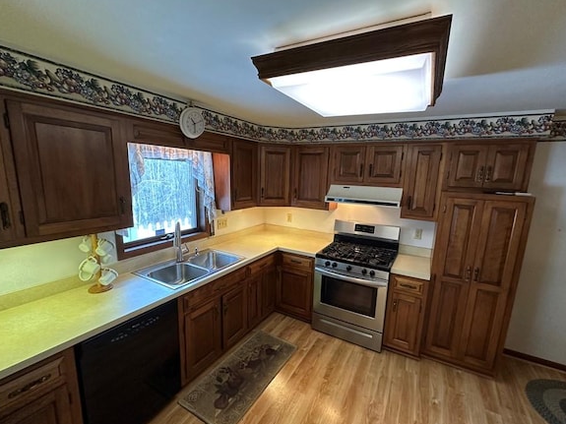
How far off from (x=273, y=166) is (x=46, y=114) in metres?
2.01

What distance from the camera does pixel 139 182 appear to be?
195 centimetres

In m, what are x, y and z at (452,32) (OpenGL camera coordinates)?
(0.65, 0.69, -0.97)

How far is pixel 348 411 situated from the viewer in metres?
1.87

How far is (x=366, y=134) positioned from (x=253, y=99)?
1266 mm

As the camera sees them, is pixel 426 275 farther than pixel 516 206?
Yes

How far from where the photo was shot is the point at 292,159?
3.06 m

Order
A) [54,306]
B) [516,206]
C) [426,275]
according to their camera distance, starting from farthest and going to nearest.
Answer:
1. [426,275]
2. [516,206]
3. [54,306]

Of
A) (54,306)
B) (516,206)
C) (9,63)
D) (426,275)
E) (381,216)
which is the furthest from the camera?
(381,216)

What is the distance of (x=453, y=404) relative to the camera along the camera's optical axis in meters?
1.91

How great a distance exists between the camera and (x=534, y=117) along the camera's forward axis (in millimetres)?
1919

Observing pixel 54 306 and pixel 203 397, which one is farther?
pixel 203 397

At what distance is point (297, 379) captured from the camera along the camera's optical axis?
2.16 meters

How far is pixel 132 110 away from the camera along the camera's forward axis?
1.76 m

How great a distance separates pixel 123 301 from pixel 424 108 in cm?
222

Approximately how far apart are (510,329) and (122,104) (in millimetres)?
3875

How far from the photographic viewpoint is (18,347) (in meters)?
1.24

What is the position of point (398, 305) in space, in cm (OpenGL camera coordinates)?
(111, -90, -239)

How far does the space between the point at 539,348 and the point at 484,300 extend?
953mm

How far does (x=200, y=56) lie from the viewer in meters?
1.29

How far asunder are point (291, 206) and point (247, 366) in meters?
1.76

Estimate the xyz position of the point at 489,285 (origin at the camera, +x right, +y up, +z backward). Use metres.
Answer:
(1.74, -0.62, -2.06)

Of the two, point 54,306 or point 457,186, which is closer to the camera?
point 54,306
